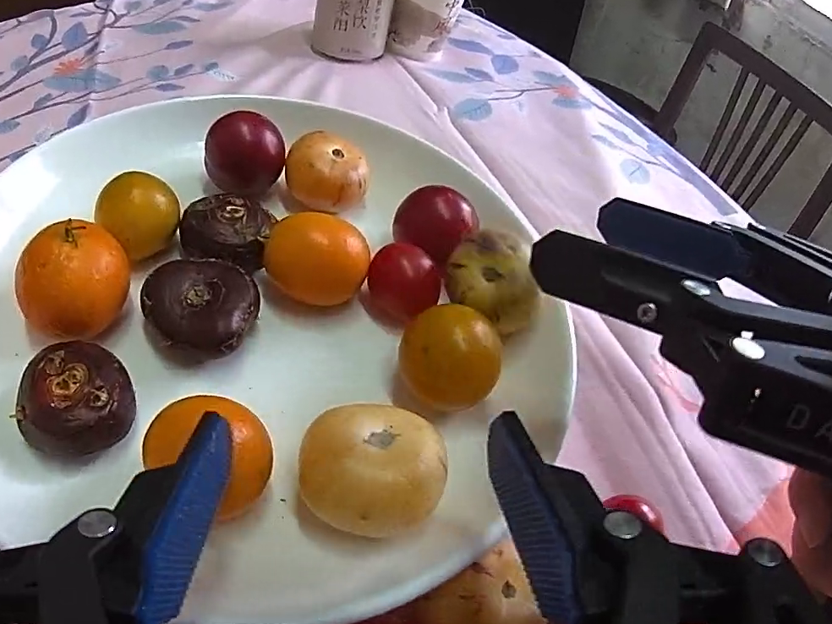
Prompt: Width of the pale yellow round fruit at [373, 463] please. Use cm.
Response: 4.2

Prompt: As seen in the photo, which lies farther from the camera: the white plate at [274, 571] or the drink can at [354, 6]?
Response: drink can

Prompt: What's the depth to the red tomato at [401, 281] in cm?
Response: 20.2

